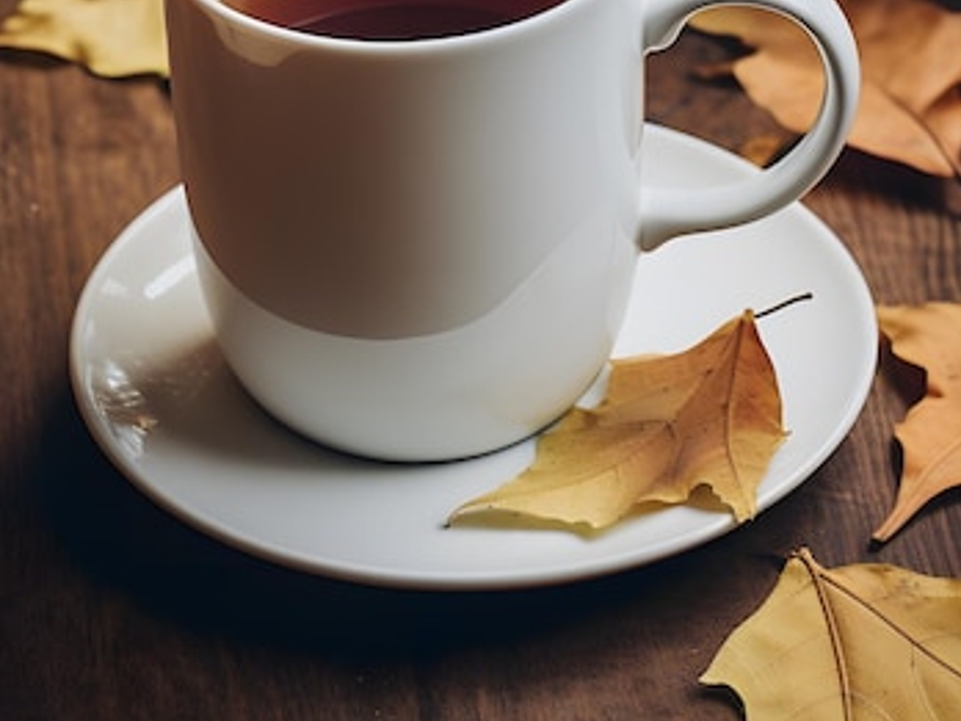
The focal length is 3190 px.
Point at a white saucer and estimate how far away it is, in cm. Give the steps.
Pixel: (410, 504)
Edges: (100, 443), (874, 354)
Span in the image = √((874 - 100)² + (443 - 354)²) = 779 px
Physical span ≈ 13.8 cm
Distance from the camera = focal length × physical span / span in the image = 3190 × 13.8 / 779 = 56.5 cm
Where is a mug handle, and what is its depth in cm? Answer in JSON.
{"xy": [832, 106], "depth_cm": 55.1}
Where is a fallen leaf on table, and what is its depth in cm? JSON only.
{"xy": [882, 34], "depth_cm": 68.8}
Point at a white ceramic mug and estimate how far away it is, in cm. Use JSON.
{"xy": [440, 145], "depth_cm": 52.0}
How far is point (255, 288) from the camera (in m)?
0.544
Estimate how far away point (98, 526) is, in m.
0.563
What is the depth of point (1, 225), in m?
0.638
